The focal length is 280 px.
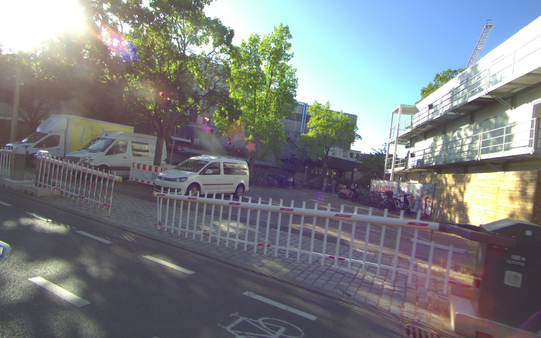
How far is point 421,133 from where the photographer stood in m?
21.0

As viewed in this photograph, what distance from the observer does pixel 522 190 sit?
882 centimetres

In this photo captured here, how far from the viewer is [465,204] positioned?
12.6m

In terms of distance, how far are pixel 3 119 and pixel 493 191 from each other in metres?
35.4

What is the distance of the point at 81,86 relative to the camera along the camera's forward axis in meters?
25.3

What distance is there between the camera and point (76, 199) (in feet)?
29.4

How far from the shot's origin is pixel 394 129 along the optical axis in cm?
2519

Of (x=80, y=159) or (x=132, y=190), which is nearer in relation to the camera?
(x=132, y=190)

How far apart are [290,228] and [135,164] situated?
9.31m

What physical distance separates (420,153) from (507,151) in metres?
9.70

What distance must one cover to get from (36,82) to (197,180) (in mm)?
15869

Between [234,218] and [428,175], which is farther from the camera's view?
[428,175]

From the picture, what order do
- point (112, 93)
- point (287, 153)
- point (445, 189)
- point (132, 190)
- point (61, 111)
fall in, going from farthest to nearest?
point (287, 153)
point (112, 93)
point (61, 111)
point (445, 189)
point (132, 190)

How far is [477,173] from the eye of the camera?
14.0m

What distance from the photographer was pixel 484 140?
1366 cm

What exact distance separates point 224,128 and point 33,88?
611 inches

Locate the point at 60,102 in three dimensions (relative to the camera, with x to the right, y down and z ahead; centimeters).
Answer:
(-1532, -520, 2014)

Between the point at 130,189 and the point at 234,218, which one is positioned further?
the point at 130,189

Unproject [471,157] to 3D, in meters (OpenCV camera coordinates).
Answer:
(9.16, -0.85, 12.77)

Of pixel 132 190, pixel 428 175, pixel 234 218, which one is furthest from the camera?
pixel 428 175

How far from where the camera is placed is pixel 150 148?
1624 centimetres

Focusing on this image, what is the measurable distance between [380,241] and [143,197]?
8626 millimetres

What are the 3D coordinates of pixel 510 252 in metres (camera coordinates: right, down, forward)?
(2.81, 0.86, 3.28)
